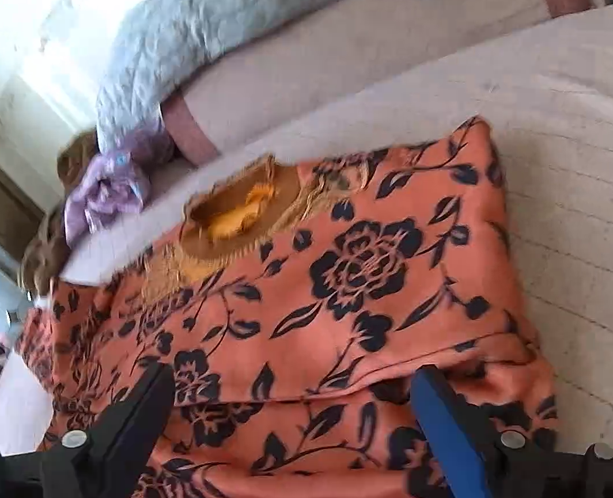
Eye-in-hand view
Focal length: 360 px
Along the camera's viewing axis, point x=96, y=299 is 41.7 centimetres out.
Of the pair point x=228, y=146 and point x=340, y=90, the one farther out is point x=228, y=146.
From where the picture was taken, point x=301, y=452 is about 15.8 centimetres away.
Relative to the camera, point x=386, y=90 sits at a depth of 41.8 centimetres.
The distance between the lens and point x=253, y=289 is 25.7 centimetres.
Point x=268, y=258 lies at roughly 27.7 centimetres from the camera.
